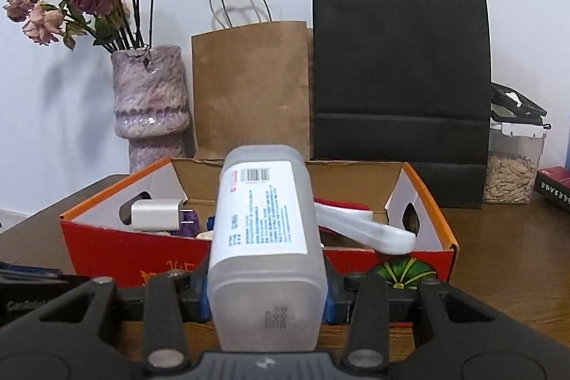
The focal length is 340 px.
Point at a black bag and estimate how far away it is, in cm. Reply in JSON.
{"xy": [404, 64], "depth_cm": 40.3}
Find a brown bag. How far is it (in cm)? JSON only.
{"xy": [249, 70], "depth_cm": 50.2}
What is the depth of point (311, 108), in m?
0.50
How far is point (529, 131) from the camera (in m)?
0.37
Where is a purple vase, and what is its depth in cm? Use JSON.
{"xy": [151, 95], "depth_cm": 49.5}
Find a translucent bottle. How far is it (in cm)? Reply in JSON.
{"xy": [267, 280], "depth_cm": 9.1}
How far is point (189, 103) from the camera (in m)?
0.58
